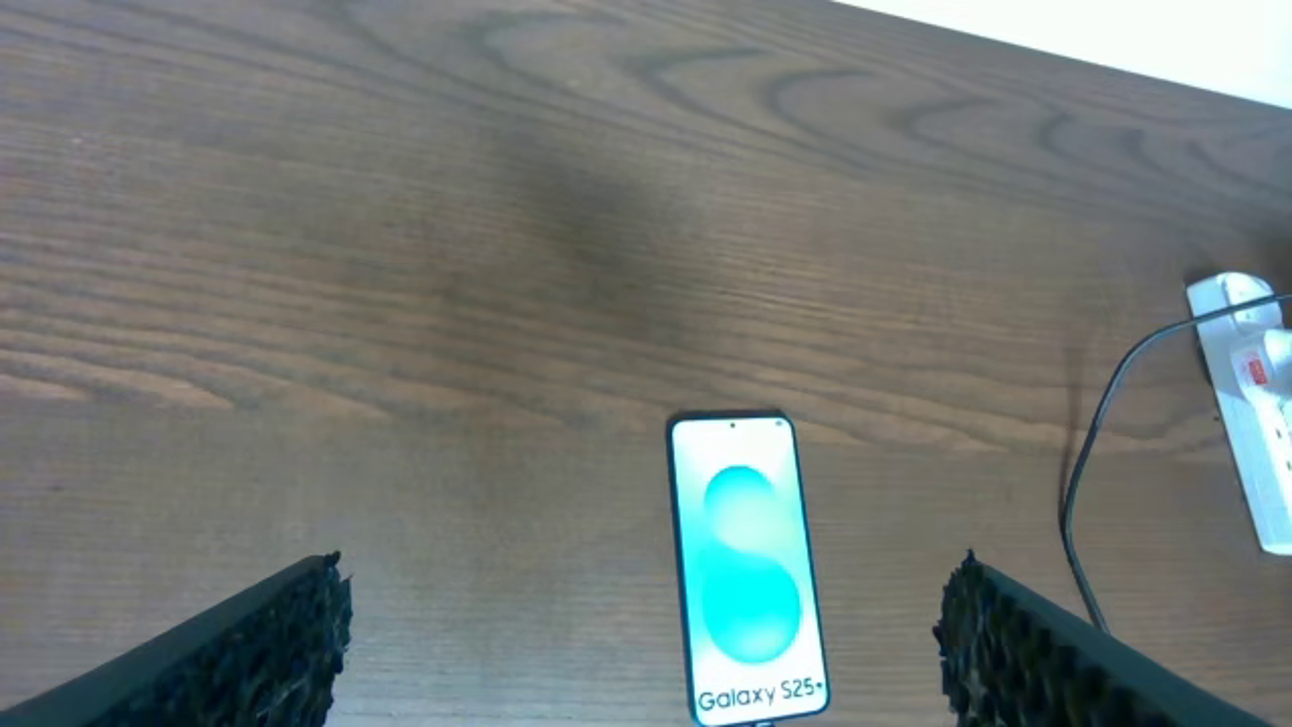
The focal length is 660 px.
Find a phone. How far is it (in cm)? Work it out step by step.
Position in the image: (747, 578)
Edges: (679, 571), (810, 560)
Size in pixels = sqrt((810 - 679)^2 + (571 - 560)^2) = 131 px
Actual size ≈ 7.4 cm
Distance = focal length * actual size / size in pixels = 660 * 7.4 / 131 = 37.3 cm
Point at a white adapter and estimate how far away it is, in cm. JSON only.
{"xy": [1244, 340], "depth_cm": 46.6}
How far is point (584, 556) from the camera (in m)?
0.337
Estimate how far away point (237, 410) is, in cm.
31.5
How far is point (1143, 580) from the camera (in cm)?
42.1
